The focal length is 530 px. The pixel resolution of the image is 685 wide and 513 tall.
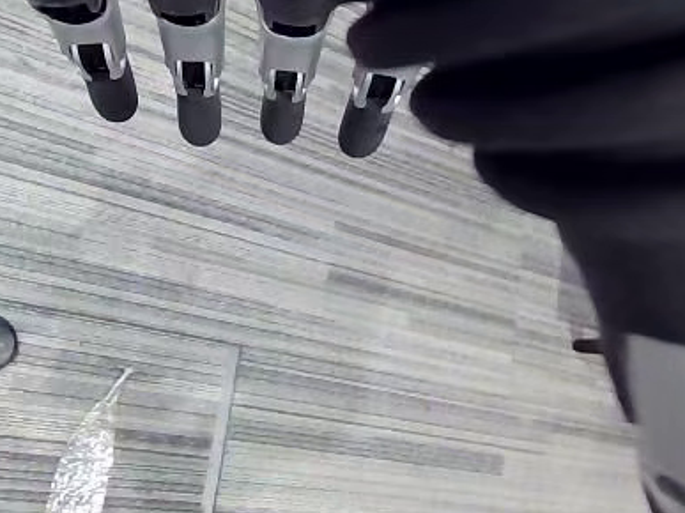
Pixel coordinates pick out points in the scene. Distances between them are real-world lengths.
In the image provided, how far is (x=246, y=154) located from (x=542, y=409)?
618 millimetres

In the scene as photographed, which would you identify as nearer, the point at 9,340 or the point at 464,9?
the point at 464,9

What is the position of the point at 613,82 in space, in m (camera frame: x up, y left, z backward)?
(0.022, -0.033, -0.068)

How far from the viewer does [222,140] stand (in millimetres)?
671

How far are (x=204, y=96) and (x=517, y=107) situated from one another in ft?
0.404

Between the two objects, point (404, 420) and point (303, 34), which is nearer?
point (303, 34)

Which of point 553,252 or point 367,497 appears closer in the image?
point 367,497

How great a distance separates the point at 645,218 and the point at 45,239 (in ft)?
1.990

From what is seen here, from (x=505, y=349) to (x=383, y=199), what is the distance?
31.3cm

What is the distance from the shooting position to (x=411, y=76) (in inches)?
6.92

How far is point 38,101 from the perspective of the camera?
563mm

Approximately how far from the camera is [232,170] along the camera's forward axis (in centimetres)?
67.5

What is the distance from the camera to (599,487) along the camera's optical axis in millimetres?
956

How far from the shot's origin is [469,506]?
32.35 inches

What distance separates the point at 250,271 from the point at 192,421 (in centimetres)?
18.9

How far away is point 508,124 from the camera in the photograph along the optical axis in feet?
0.266

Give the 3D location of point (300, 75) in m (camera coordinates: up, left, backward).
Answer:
(0.061, 0.014, -0.176)

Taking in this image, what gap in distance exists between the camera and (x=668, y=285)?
8.5 cm

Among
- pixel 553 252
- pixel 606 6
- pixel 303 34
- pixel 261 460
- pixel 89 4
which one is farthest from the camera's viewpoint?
pixel 553 252

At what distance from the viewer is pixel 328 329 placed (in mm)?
729

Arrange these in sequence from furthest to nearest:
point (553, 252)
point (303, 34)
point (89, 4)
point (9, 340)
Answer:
point (553, 252) > point (9, 340) > point (303, 34) > point (89, 4)

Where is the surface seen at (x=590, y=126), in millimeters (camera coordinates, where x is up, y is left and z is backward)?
(18, -33, -73)

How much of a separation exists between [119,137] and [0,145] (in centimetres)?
12.5
